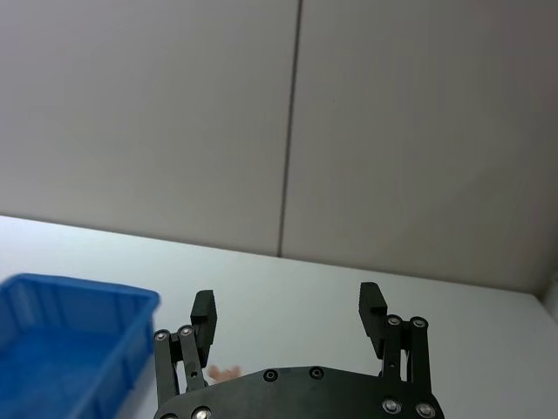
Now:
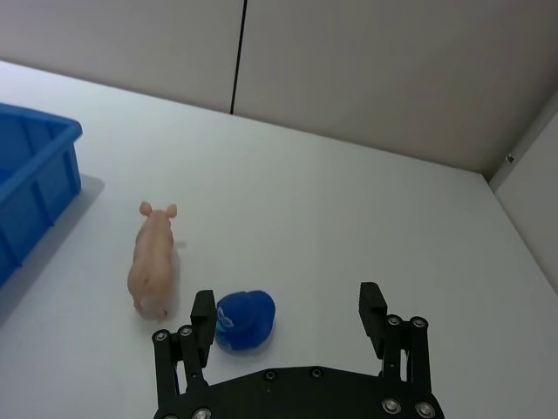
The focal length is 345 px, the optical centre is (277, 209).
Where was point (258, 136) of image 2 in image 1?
[304, 277]
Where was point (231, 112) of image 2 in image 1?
[279, 254]
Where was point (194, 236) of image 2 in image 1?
hidden
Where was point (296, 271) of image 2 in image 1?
out of view
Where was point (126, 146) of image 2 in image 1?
[191, 299]
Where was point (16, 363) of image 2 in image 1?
out of view
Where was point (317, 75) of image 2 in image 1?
[352, 219]
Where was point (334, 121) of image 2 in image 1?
[373, 256]
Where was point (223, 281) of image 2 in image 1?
out of view
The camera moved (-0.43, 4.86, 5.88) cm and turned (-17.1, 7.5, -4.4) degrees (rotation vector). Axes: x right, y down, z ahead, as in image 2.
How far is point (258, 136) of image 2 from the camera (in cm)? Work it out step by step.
Match in image 1: (304, 277)
Lens distortion: small
Corrected for the turn = (304, 277) rotated by (17.1, -7.5, 4.4) degrees = (257, 173)
Disparity in y = 173 − 136 = 37 px
Pixels from centre = 173 − 209 = -36 px
Depth = (focal length × move down − pixels from centre × move ahead) ÷ disparity = (345 × 4.86 − (-36) × 5.88) ÷ 37 = (1676.7 − (-211.68)) ÷ 37 = 1888.38 ÷ 37 = 51.0 cm
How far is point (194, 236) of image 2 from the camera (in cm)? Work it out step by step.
Match in image 1: hidden, so can't triangulate
Estimated depth ≈ 34.0 cm
